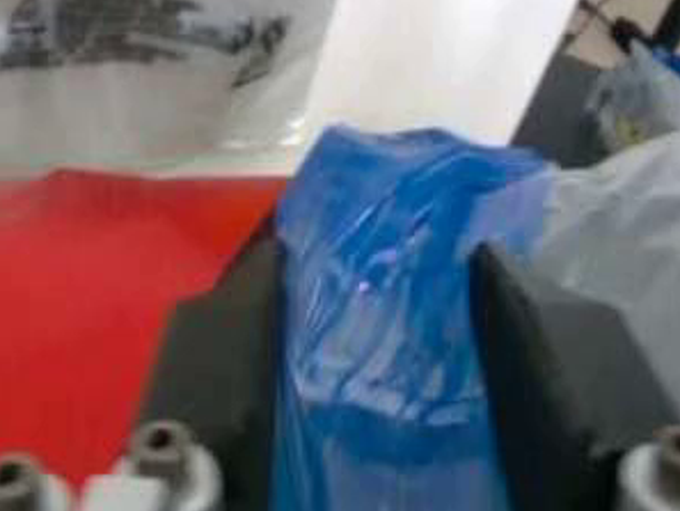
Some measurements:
The distance between the lens and the surface at x=427, y=260 is 0.16 metres.
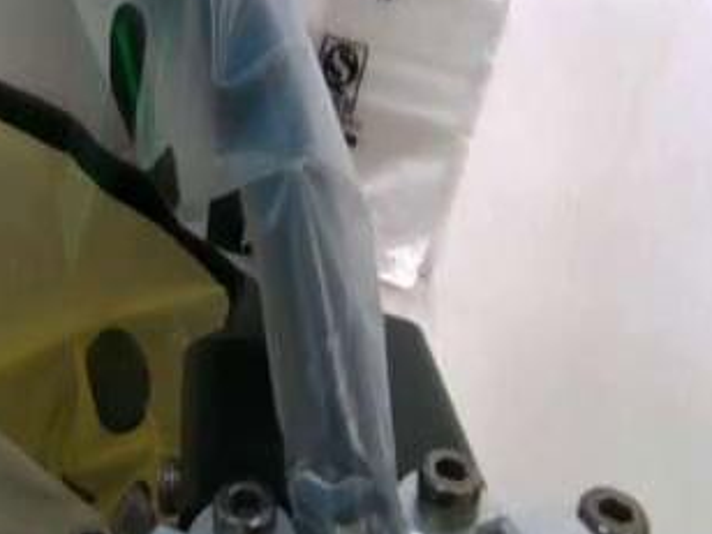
The distance between the lens and the surface at x=678, y=327 is 0.43 metres.
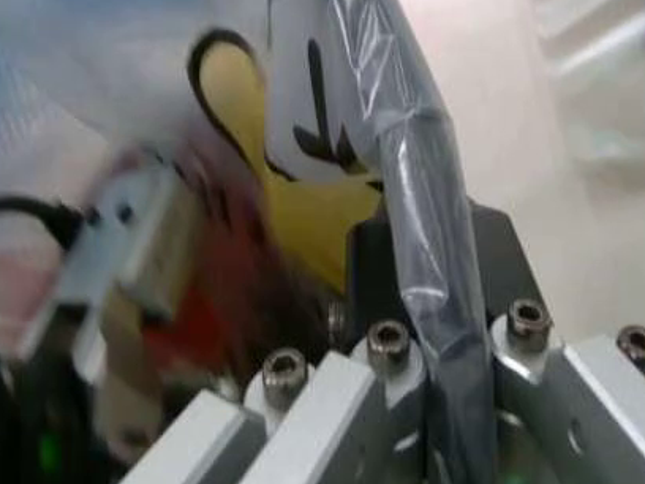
The distance between the lens and the surface at x=468, y=18 is 0.37 metres.
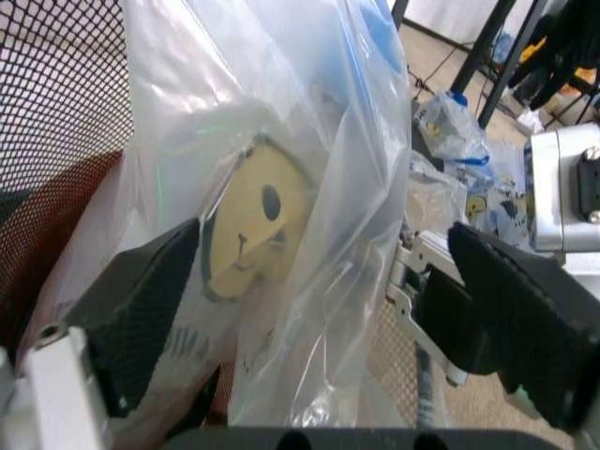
The distance between the lens and the surface at x=467, y=157 is 1.01 metres.
